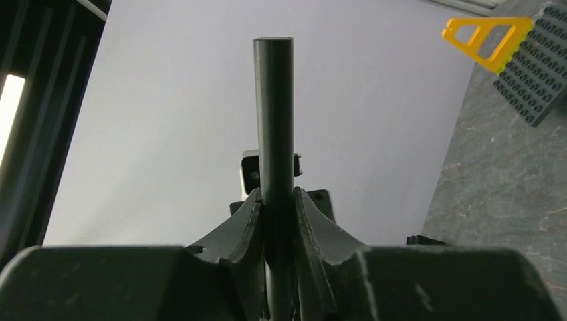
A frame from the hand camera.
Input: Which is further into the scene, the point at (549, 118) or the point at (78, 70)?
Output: The point at (78, 70).
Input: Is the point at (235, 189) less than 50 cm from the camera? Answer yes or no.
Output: No.
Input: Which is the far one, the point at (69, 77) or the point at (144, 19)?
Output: The point at (69, 77).
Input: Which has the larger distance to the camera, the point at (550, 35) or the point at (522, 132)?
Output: The point at (522, 132).
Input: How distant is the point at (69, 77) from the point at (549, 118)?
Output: 276.8 cm.
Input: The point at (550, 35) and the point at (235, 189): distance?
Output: 64.7 cm.
